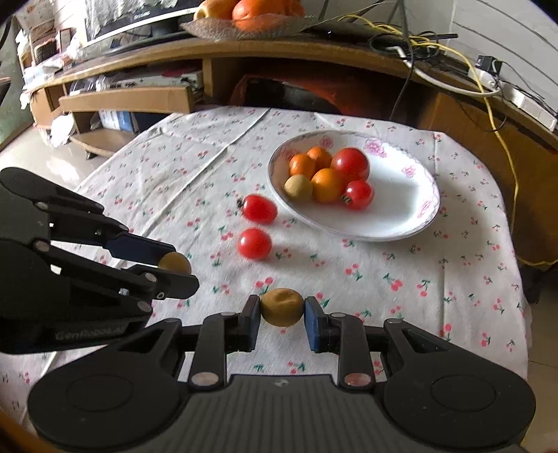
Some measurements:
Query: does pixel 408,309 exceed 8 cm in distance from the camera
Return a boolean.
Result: True
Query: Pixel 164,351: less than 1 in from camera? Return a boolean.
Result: False
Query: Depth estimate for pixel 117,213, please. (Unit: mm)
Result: 248
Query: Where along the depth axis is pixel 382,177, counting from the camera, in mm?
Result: 277
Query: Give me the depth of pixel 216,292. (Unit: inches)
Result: 7.7
